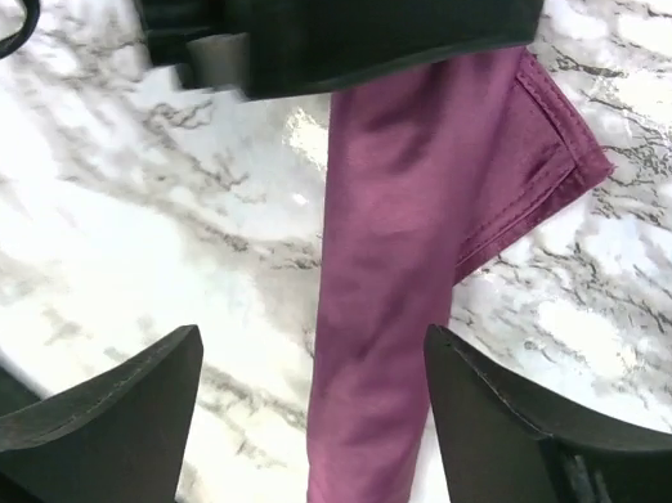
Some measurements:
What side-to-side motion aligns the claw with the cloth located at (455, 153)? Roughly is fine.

Roughly 2 inches right for the cloth.

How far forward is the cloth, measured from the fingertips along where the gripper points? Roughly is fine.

2 inches.

